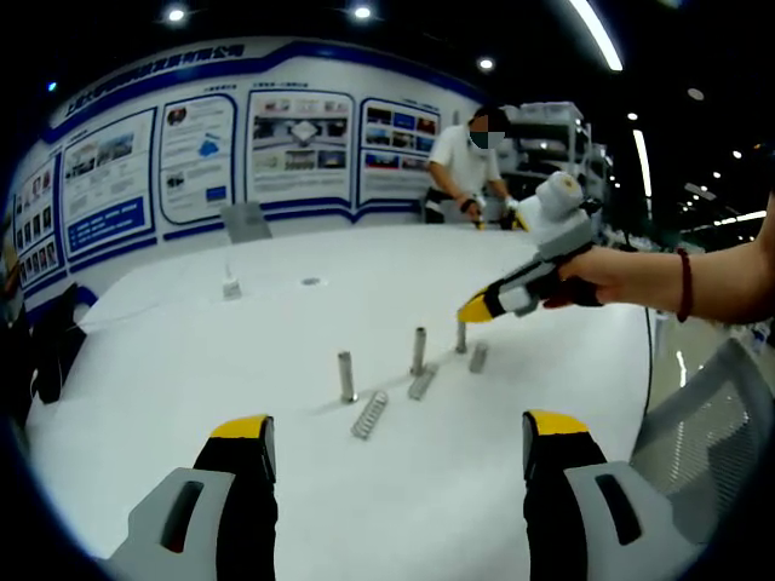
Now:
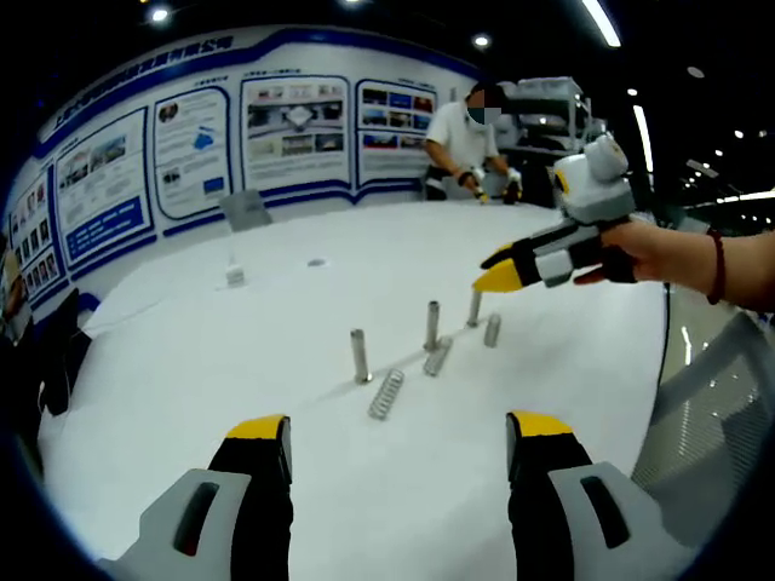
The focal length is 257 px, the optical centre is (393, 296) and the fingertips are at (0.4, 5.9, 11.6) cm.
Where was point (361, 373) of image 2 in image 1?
[347, 393]
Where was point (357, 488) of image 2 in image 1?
[338, 501]
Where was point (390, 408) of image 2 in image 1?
[373, 428]
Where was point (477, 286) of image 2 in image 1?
[459, 316]
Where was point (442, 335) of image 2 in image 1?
[428, 361]
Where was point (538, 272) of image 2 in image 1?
[502, 306]
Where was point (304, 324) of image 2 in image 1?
[294, 342]
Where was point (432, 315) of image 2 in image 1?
[419, 341]
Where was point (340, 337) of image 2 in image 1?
[328, 356]
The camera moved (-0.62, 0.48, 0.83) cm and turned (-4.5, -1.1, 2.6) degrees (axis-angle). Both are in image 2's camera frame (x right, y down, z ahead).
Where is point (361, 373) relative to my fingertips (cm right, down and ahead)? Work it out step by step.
In image 1: (347, 393)
Lens distortion: small
Corrected for the turn = (347, 393) rotated by (4.5, 1.1, -2.6) degrees = (357, 372)
Shift in x = 357 − 361 = -4 px, too small to triangulate
Estimated depth ≈ 23.3 cm
Right of the camera ≈ -3.1 cm
Down from the camera ≈ 7.2 cm
Offset = (right, down, depth) − fingertips = (-3.1, 7.2, 23.3) − (0.4, 5.9, 11.6) = (-3.5, 1.3, 11.7) cm
Between the fingers? no
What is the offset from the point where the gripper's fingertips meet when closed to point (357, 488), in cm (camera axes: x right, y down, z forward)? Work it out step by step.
In image 1: (338, 501)
Lens distortion: too large to triangulate
Estimated depth ≈ 14.4 cm
Right of the camera ≈ -2.6 cm
Down from the camera ≈ 13.6 cm
Offset = (right, down, depth) − fingertips = (-2.6, 13.6, 14.4) − (0.4, 5.9, 11.6) = (-3.0, 7.7, 2.8) cm
Between the fingers? no
